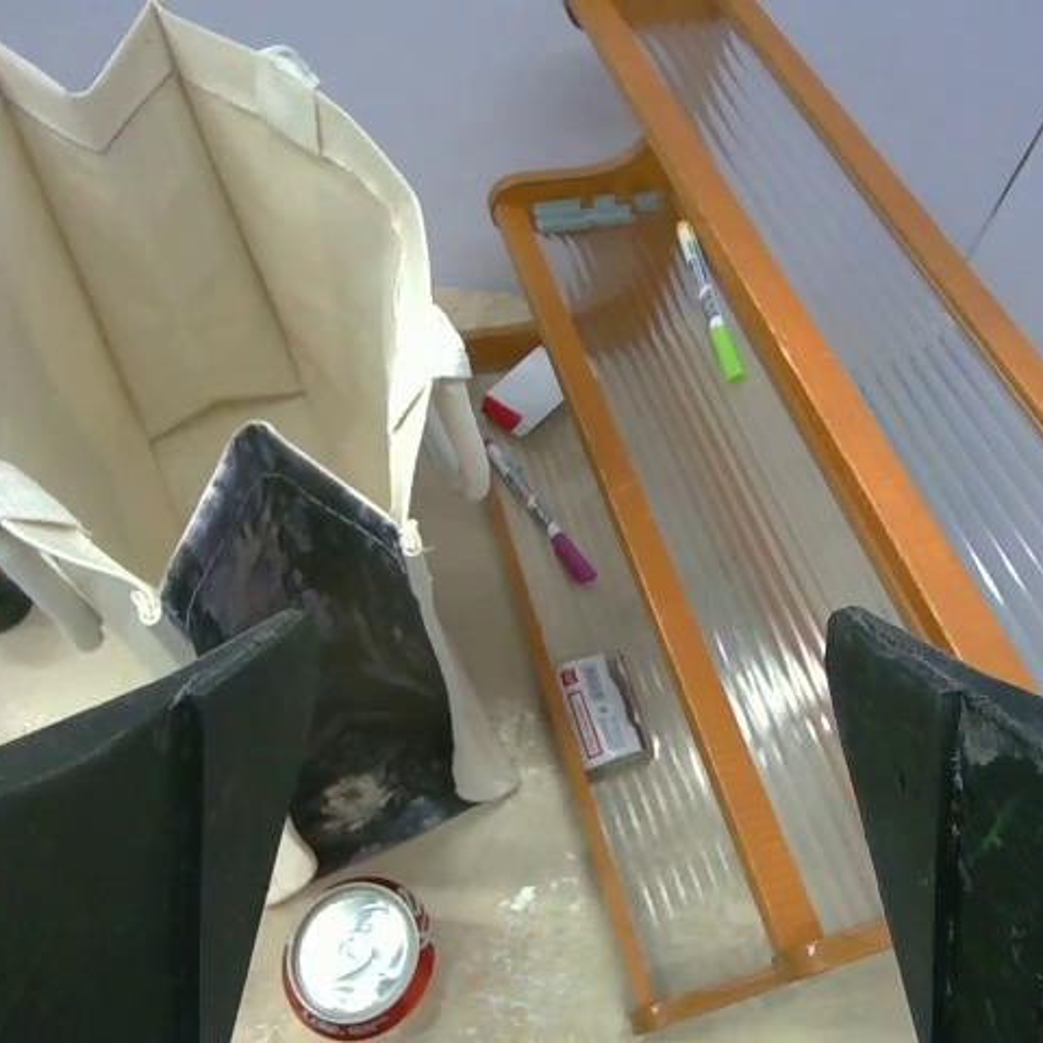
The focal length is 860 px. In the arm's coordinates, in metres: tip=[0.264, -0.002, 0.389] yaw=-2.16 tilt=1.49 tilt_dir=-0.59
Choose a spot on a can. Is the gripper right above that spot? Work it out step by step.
Can: at (361, 954)
Spot straight below the gripper: (527, 955)
Error right in the picture ≈ -0.072 m
Error up in the picture ≈ -0.017 m
Picture right, in the arm's axes = (cos(yaw), sin(yaw)) = (cos(-2.16), sin(-2.16)) = (-0.556, -0.831)
Picture up, in the arm's axes = (-sin(yaw), cos(yaw)) = (0.831, -0.556)
Move = error right × picture right + error up × picture up = -0.072 × (-0.556, -0.831) + (-0.017) × (0.831, -0.556) = (0.026, 0.069) m
New position = tip + move = (0.264, -0.002) + (0.026, 0.069) = (0.290, 0.067) m
Length of the move = √(0.026² + 0.069²) = 0.074 m
Lined up (within 0.02 m)? 0.074 ≥ 0.02, so no
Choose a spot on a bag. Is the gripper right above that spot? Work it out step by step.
Bag: at (151, 261)
Spot straight below the gripper: (527, 955)
Error right in the picture ≈ -0.219 m
Error up in the picture ≈ 0.310 m
Picture right, in the arm's axes = (cos(yaw), sin(yaw)) = (cos(-2.16), sin(-2.16)) = (-0.556, -0.831)
Picture up, in the arm's axes = (-sin(yaw), cos(yaw)) = (0.831, -0.556)
Move = error right × picture right + error up × picture up = -0.219 × (-0.556, -0.831) + 0.310 × (0.831, -0.556) = (0.379, 0.010) m
New position = tip + move = (0.264, -0.002) + (0.379, 0.010) = (0.643, 0.008) m
Length of the move = √(0.379² + 0.010²) = 0.379 m
Lined up (within 0.02 m)? 0.379 ≥ 0.02, so no
